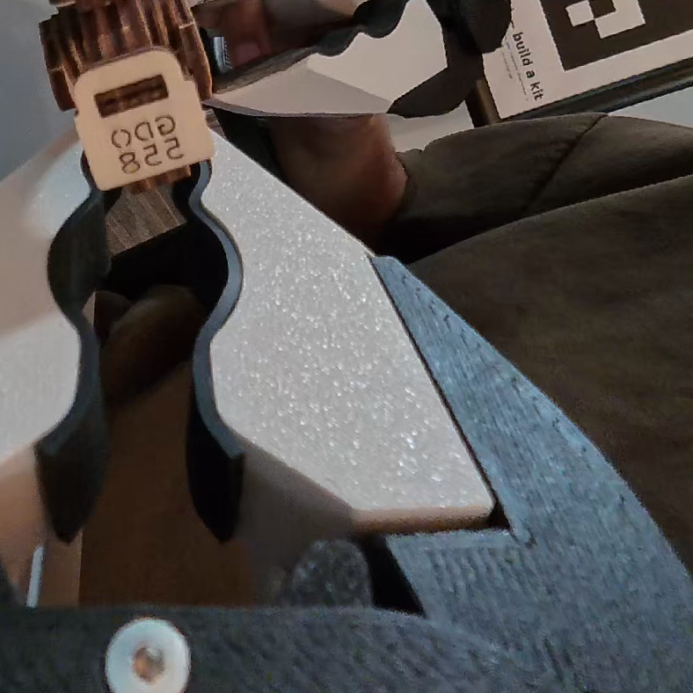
Prompt: Depth estimate for the spot at 174,156, please. Reply in plain English.
Response: By my estimate, the spot at 174,156 is 10 cm from the camera.

Prompt: Work out which of the spot at 297,318 and the spot at 532,77 is closer to the camera. Reply in plain English.
Response: Comparing the spot at 297,318 with the spot at 532,77, the nearer to the camera is the spot at 297,318.

Prompt: Say how far the spot at 297,318 is from the spot at 83,97. Reply in plain English.
Response: A straight line from the spot at 297,318 to the spot at 83,97 would be 4 cm long.

Prompt: I want the one farther from the camera, the spot at 291,277 or the spot at 588,228. Reply in plain English.
Response: Of the spot at 291,277 and the spot at 588,228, the one with the larger depth is the spot at 588,228.

Prompt: Looking at this photo, what's the depth of the spot at 83,97? Reply in plain English.
Response: Seen from the camera, the spot at 83,97 lies at a depth of 9 cm.

